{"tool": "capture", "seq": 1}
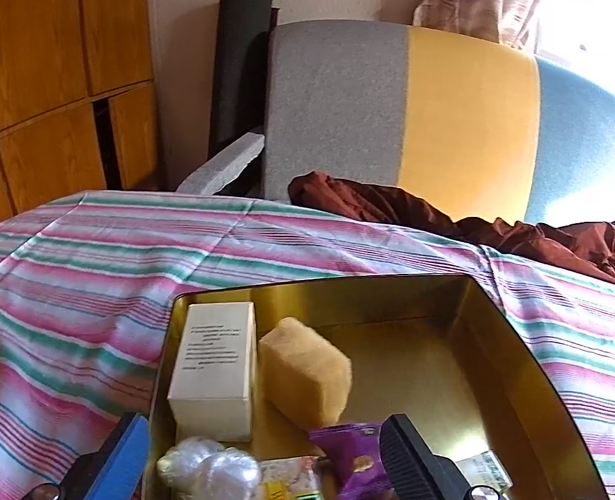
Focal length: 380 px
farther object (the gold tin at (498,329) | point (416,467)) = the gold tin at (498,329)
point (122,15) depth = 96.7 centimetres
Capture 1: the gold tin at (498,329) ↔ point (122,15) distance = 133.0 centimetres
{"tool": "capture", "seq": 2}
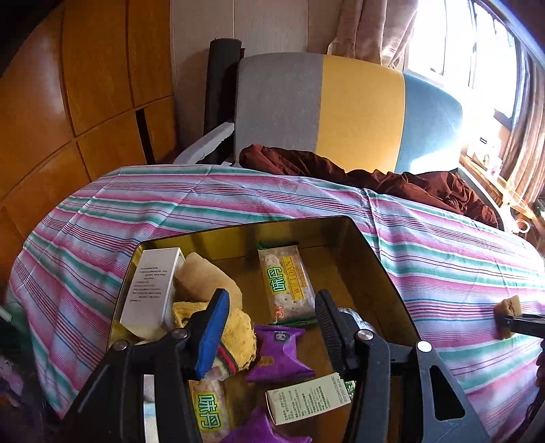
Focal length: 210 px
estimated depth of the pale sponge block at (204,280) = 18.4 centimetres
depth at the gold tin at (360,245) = 22.8 centimetres
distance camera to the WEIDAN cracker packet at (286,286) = 21.8 centimetres
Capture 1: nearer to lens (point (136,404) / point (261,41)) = point (136,404)
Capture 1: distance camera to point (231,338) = 25.3 centimetres
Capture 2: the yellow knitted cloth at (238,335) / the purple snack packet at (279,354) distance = 3.9 centimetres
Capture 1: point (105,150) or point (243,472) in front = point (243,472)
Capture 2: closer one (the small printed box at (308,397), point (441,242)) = the small printed box at (308,397)
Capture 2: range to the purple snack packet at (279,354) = 15.0 centimetres
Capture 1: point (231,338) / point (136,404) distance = 9.9 centimetres
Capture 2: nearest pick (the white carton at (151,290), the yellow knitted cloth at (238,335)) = the yellow knitted cloth
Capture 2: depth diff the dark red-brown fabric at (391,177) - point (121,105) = -23.1 centimetres
